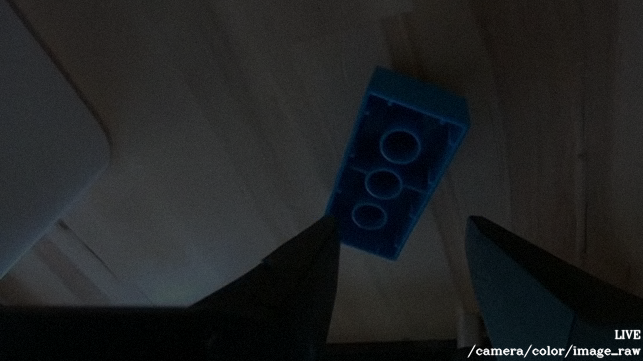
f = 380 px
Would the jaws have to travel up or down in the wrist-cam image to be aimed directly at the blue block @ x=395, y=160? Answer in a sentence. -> Shift up.
